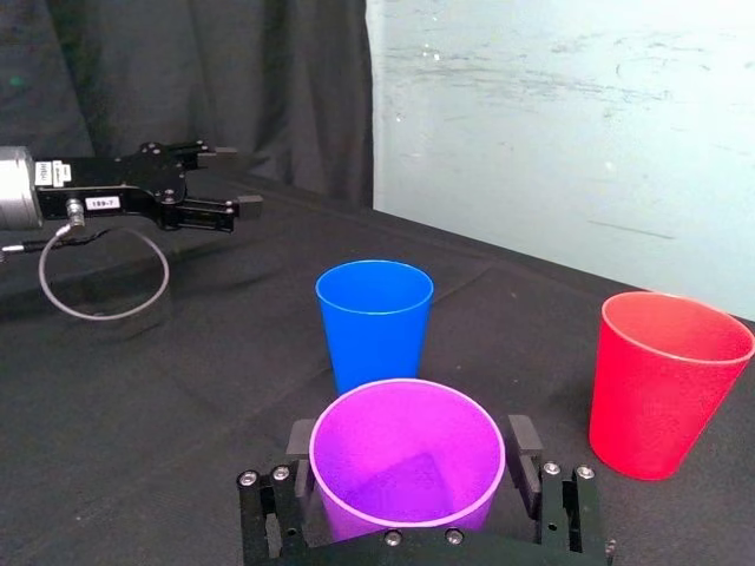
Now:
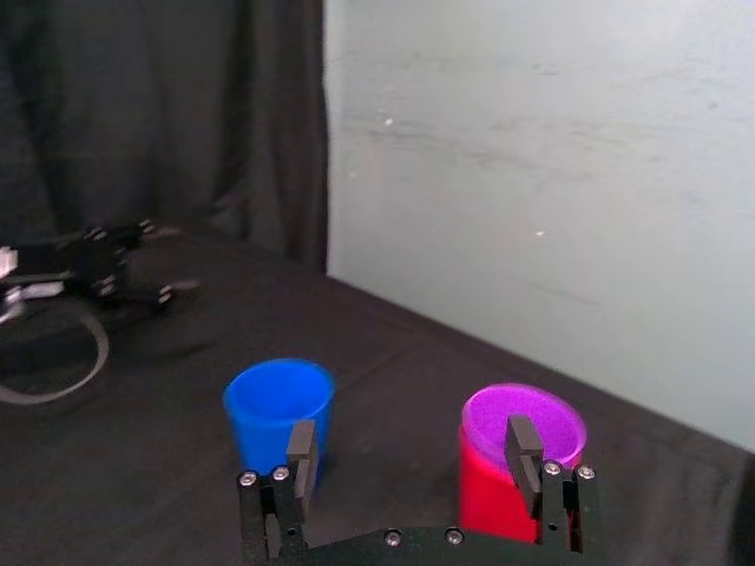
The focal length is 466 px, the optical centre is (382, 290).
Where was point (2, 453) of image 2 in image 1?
[74, 372]
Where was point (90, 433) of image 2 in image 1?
[159, 354]
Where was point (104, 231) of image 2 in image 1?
[160, 147]
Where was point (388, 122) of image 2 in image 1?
[436, 58]
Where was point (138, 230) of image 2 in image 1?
[196, 147]
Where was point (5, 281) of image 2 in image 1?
[63, 190]
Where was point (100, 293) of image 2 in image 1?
[165, 201]
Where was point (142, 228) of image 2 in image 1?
[199, 145]
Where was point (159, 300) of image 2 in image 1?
[226, 211]
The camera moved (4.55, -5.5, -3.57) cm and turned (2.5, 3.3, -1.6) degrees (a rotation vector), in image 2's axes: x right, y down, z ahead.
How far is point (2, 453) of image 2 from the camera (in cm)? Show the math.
In image 1: (74, 372)
Lens distortion: small
Corrected for the turn = (74, 372) rotated by (-2.5, -3.3, 1.6) degrees = (28, 388)
Parallax in y = 388 − 453 = -65 px
Pixels from centre = 388 − 290 = 98 px
Depth = (focal length × move down − pixels from centre × move ahead) / parallax = (466 × (-5.5) − 98 × (-3.57)) / (-65) = (-2563 − (-349.86)) / (-65) = -2213.14 / (-65) = 34.0 cm
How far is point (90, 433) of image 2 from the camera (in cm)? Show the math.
In image 1: (159, 354)
Lens distortion: small
Corrected for the turn = (159, 354) rotated by (-2.5, -3.3, 1.6) degrees = (121, 370)
Parallax in y = 370 − 433 = -63 px
Pixels from centre = 370 − 290 = 80 px
Depth = (focal length × move down − pixels from centre × move ahead) / parallax = (466 × (-5.5) − 80 × (-3.57)) / (-63) = (-2563 − (-285.6)) / (-63) = -2277.4 / (-63) = 36.1 cm
